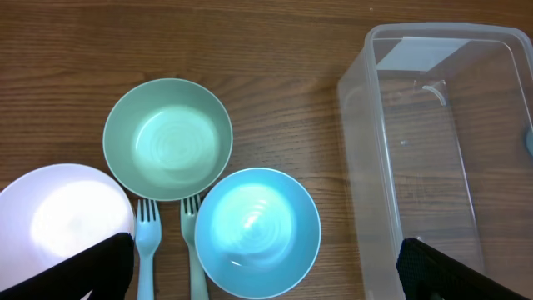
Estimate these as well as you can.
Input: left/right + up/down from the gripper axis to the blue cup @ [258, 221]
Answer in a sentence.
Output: The alignment correction needed for the blue cup @ [258, 221] in gripper coordinates is 9 millimetres left and 128 millimetres down.
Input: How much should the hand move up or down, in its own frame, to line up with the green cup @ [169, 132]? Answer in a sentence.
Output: For the arm to point straight at the green cup @ [169, 132], its up/down shift in the gripper's own frame is 42 millimetres down.
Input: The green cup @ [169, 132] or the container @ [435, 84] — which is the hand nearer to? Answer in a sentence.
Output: In the comparison of the green cup @ [169, 132] and the container @ [435, 84], the gripper's nearest is the green cup.
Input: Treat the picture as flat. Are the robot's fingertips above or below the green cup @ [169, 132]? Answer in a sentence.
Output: The robot's fingertips appear below the green cup @ [169, 132] in the picture.
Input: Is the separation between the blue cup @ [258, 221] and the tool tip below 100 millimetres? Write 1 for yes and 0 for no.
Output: 0
